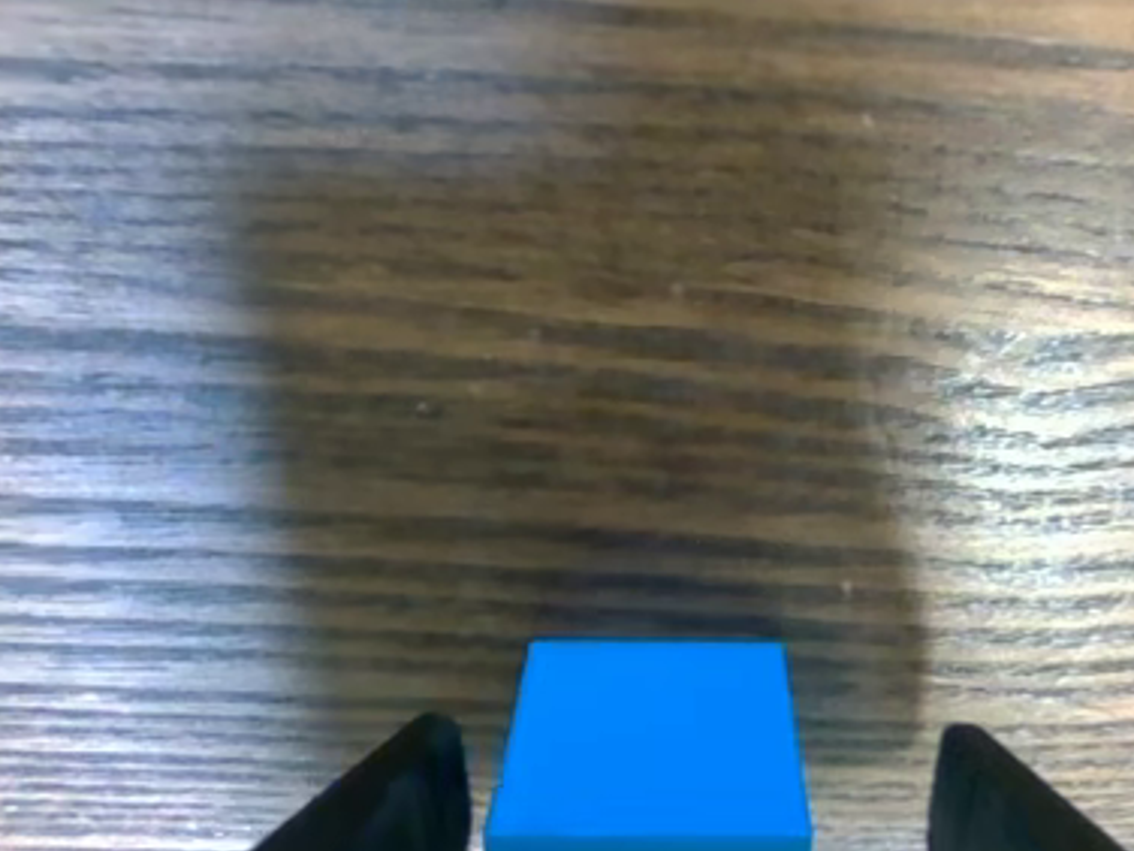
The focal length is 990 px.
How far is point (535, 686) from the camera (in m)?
0.091
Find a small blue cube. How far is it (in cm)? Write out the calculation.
Pixel: (646, 843)
Edges: (490, 822), (809, 822)
Apparent span = 809 − 490 = 319 px
Actual span ≈ 2.5 cm
Depth = focal length × actual span / apparent span = 990 × 2.5 / 319 = 7.8 cm
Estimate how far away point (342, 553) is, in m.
0.095
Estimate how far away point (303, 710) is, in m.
0.102
